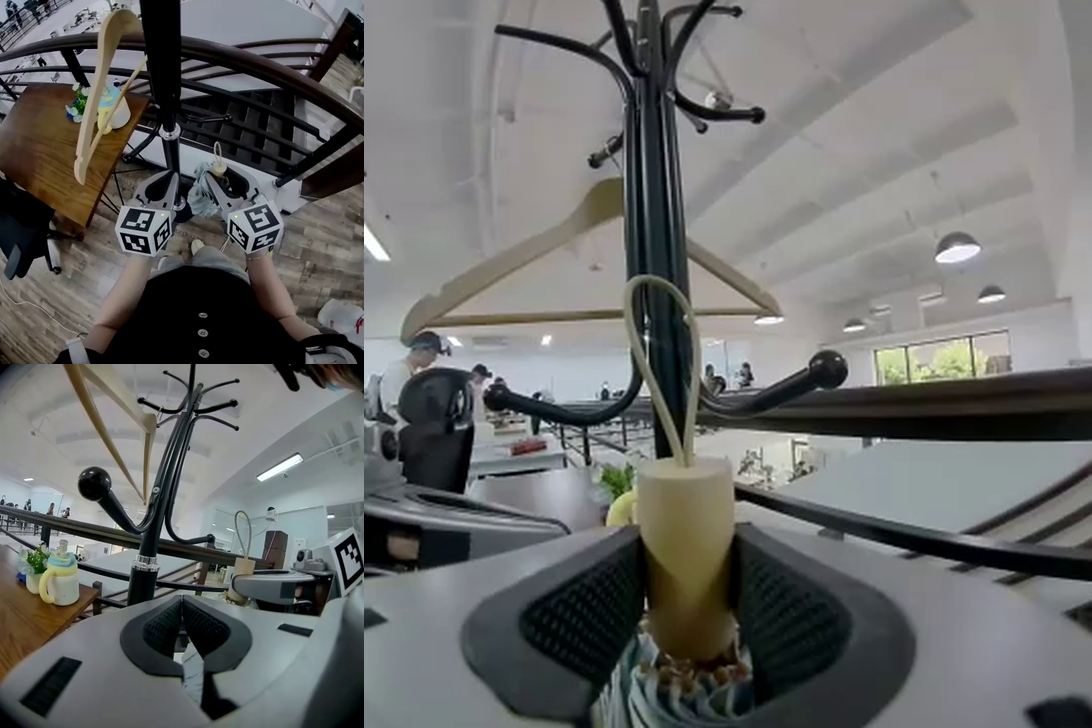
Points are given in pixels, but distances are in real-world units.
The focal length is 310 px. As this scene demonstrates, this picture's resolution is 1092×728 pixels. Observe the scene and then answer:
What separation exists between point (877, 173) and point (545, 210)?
417.8 centimetres

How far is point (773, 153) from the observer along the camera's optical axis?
314.2 centimetres

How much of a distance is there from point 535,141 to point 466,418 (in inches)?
117.26

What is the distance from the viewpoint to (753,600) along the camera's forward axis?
0.259 ft

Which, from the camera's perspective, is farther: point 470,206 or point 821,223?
point 821,223

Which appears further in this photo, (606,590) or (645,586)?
(645,586)

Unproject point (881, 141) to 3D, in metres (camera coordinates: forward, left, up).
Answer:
(2.939, -1.785, 2.491)

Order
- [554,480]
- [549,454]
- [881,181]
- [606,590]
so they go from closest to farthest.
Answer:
1. [606,590]
2. [554,480]
3. [549,454]
4. [881,181]

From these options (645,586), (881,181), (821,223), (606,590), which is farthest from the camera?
(821,223)

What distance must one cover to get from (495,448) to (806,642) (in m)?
2.235

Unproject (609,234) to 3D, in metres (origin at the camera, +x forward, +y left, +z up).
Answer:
(0.292, 0.121, 0.136)

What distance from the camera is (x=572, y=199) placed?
329.9 centimetres

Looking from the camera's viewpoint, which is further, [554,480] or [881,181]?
[881,181]

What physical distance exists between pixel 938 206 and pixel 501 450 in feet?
18.889

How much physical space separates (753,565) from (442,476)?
106.6 cm

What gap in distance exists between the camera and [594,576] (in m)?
0.064

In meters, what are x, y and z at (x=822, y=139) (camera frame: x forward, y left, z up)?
(2.950, -1.088, 2.446)

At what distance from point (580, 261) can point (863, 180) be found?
4403mm

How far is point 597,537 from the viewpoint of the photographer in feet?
0.269

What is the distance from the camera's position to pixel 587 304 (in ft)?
0.899

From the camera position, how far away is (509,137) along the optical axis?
207.2 centimetres

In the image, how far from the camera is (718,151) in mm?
3090

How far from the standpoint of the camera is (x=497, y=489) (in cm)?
92.8
